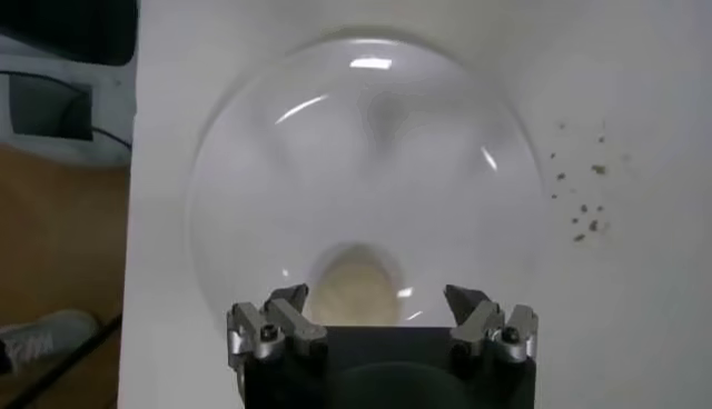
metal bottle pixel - Not in frame.
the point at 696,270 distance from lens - 0.373 meters.
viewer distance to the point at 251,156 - 0.319 meters.
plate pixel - 224,168
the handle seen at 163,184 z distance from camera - Not visible.
